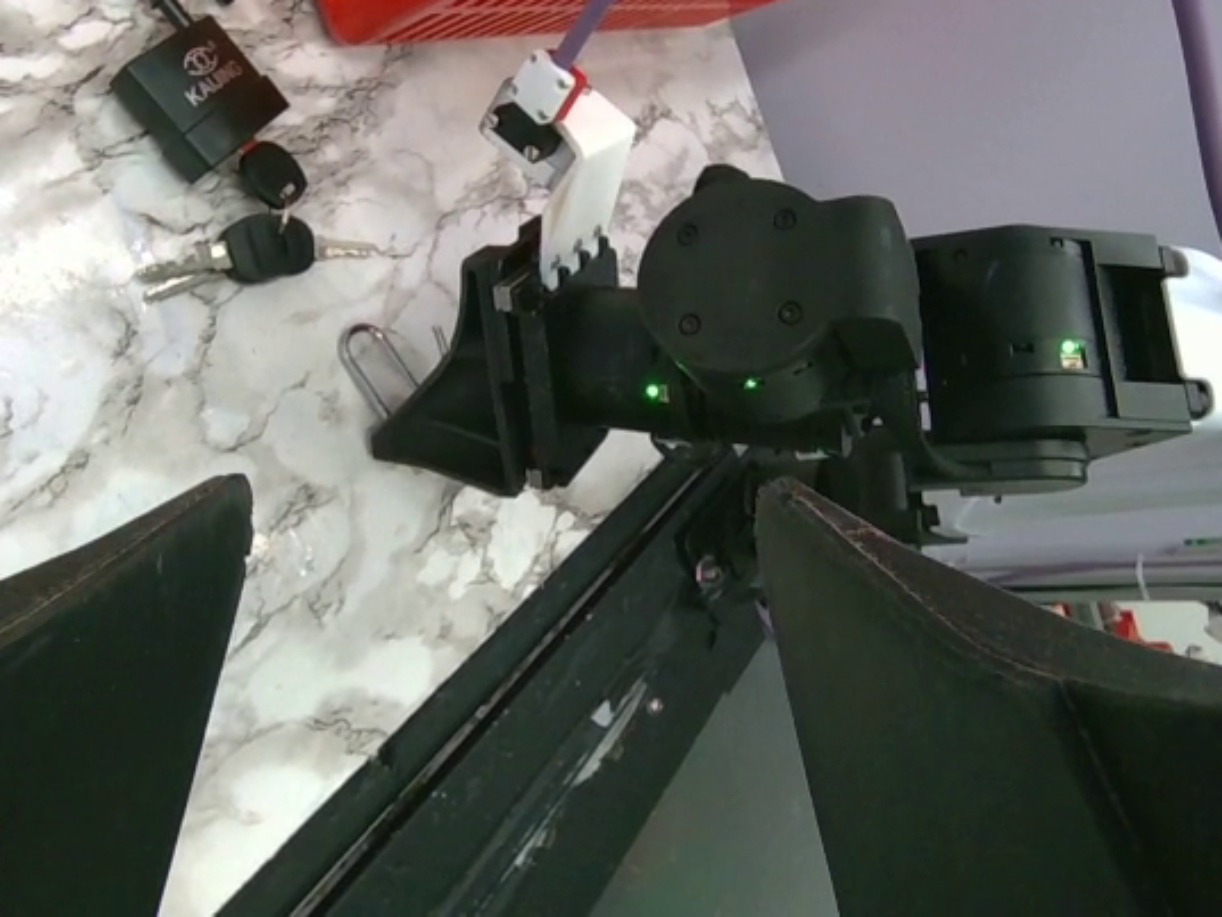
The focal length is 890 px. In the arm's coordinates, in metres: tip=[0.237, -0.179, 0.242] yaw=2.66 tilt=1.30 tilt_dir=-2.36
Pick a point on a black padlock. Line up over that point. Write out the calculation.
Black padlock: at (196, 92)
Going straight down, the gripper lands at: (20, 567)
Error right in the image ≈ 0.026 m
Error up in the image ≈ 0.182 m
Image right, in the arm's axes = (cos(yaw), sin(yaw)) = (cos(2.66), sin(2.66)) = (-0.886, 0.463)
Image up, in the arm's axes = (-sin(yaw), cos(yaw)) = (-0.463, -0.886)
Move = error right × image right + error up × image up = 0.026 × (-0.886, 0.463) + 0.182 × (-0.463, -0.886) = (-0.107, -0.149) m
Target = tip + move = (0.237, -0.179) + (-0.107, -0.149) = (0.130, -0.328) m
Length of the move = √((-0.107)² + (-0.149)²) = 0.183 m
Already lined up (within 0.02 m)? 0.183 ≥ 0.02, so no
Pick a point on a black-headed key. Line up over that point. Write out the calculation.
Black-headed key: at (262, 246)
Going straight down, the gripper lands at: (20, 567)
Error right in the image ≈ 0.066 m
Error up in the image ≈ 0.134 m
Image right, in the arm's axes = (cos(yaw), sin(yaw)) = (cos(2.66), sin(2.66)) = (-0.886, 0.463)
Image up, in the arm's axes = (-sin(yaw), cos(yaw)) = (-0.463, -0.886)
Move = error right × image right + error up × image up = 0.066 × (-0.886, 0.463) + 0.134 × (-0.463, -0.886) = (-0.121, -0.088) m
Target = tip + move = (0.237, -0.179) + (-0.121, -0.088) = (0.116, -0.267) m
Length of the move = √((-0.121)² + (-0.088)²) = 0.150 m
Already lined up (within 0.02 m)? 0.150 ≥ 0.02, so no
